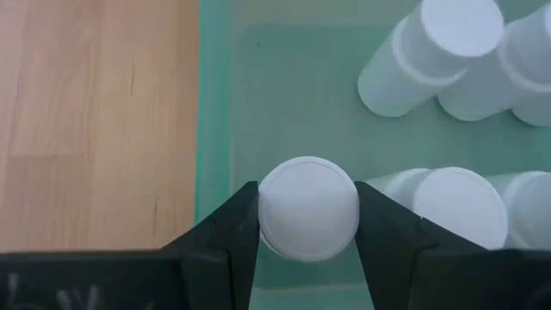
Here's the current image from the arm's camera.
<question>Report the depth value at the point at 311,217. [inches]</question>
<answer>3.6 in.</answer>
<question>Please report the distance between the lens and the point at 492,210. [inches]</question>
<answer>3.8 in.</answer>
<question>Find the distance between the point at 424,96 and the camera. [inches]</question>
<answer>5.8 in.</answer>
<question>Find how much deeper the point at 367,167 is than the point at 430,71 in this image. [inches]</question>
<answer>1.8 in.</answer>
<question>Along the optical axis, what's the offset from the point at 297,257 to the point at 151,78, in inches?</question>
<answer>3.3 in.</answer>
